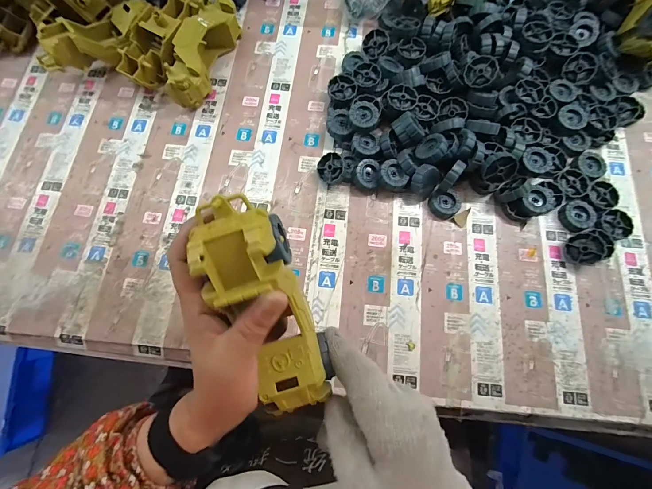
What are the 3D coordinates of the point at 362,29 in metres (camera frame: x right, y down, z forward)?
(0.056, -0.330, 0.467)

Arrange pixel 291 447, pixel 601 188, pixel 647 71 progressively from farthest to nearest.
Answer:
pixel 647 71 → pixel 601 188 → pixel 291 447

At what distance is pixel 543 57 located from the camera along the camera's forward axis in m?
0.43

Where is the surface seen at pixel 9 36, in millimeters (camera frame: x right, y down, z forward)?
(-487, -319, 467)

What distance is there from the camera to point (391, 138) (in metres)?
0.39

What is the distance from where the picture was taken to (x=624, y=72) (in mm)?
436

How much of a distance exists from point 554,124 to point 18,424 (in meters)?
1.53

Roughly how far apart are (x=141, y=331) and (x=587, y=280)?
0.54 meters

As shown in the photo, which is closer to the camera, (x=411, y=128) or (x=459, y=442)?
(x=411, y=128)

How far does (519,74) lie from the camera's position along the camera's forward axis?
1.343 ft

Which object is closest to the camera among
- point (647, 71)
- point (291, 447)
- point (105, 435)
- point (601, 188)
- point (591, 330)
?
point (105, 435)

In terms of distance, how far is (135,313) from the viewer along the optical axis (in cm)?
36.6

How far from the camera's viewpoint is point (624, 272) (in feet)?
1.23

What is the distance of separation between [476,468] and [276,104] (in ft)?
1.91

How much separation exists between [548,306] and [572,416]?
0.12 m

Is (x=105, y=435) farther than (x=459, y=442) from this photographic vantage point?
No

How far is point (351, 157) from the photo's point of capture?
1.301 feet

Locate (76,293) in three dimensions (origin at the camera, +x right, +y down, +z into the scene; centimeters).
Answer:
(-30.8, 6.0, 37.4)

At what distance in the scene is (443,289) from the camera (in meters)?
0.37

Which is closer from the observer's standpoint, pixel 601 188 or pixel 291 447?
pixel 291 447

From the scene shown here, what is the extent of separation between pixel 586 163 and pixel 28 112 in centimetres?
80.1

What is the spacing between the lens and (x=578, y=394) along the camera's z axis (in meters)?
0.34

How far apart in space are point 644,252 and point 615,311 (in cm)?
9.1
